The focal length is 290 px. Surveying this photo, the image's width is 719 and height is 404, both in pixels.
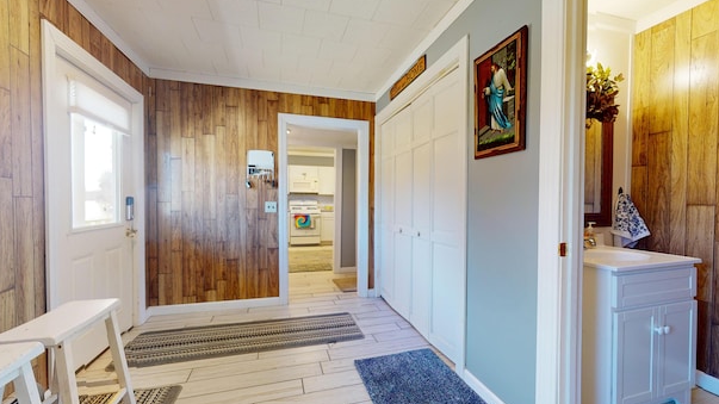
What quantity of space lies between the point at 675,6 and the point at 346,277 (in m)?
4.27

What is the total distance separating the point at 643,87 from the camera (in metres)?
2.23

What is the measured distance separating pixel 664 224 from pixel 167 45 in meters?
4.11

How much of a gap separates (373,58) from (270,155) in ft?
4.78

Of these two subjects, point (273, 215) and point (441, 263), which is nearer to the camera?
point (441, 263)

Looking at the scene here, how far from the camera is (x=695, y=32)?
76.9 inches

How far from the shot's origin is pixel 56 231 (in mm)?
1627

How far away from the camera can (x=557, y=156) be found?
1242 millimetres

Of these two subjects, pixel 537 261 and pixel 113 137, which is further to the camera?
pixel 113 137

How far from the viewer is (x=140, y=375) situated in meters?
1.87

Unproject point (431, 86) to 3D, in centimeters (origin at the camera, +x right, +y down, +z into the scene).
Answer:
(57, -93, 234)

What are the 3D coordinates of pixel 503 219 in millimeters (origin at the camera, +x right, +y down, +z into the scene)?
(765, 96, 1536)

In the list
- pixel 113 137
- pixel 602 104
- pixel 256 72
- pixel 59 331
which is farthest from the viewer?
pixel 256 72

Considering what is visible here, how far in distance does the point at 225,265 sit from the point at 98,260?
112cm

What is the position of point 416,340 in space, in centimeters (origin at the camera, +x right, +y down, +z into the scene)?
(48, 117, 242)

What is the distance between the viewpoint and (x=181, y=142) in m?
2.91

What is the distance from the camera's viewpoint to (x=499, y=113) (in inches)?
61.4

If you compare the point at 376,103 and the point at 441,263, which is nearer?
the point at 441,263

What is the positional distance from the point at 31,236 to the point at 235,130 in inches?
74.8

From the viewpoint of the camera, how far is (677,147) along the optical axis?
79.9 inches

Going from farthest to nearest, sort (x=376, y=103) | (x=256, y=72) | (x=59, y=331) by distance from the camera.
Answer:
(x=376, y=103) → (x=256, y=72) → (x=59, y=331)

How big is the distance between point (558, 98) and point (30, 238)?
8.73 feet

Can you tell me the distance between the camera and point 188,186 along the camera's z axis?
2942 millimetres
